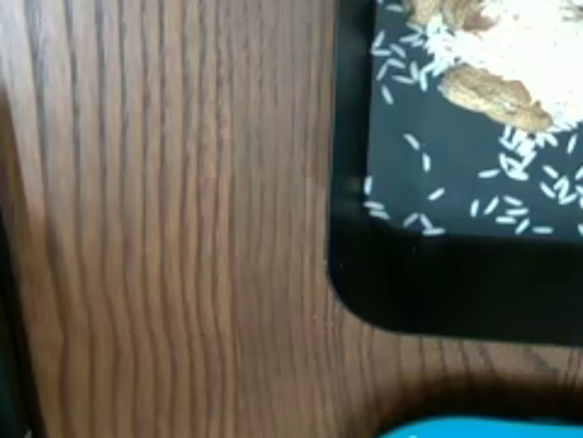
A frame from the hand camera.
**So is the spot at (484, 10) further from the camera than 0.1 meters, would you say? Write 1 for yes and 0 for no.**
1

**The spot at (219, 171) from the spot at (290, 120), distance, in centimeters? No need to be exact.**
3 centimeters

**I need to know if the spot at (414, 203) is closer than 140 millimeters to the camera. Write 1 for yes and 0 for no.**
0

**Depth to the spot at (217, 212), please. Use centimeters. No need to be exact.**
27 centimeters

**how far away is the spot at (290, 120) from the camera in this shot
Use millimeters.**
251 millimeters

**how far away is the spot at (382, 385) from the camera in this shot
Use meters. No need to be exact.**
0.31 meters

